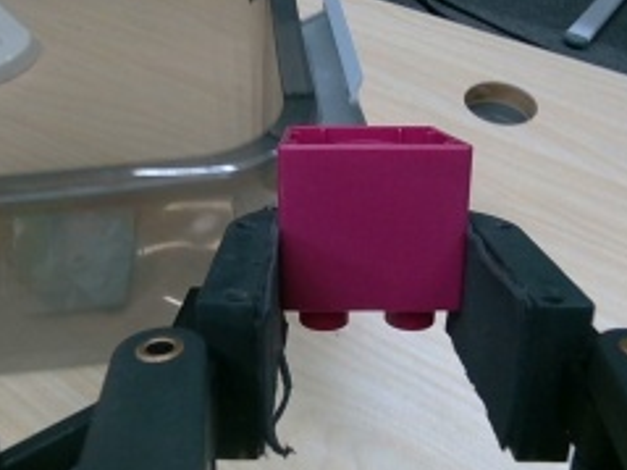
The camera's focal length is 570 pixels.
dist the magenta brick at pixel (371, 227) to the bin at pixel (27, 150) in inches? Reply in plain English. It's about 11.6 inches.
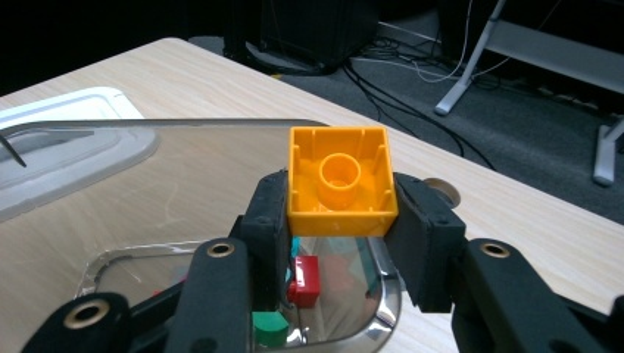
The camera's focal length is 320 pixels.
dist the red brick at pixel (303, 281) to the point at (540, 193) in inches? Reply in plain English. It's about 13.3 inches.
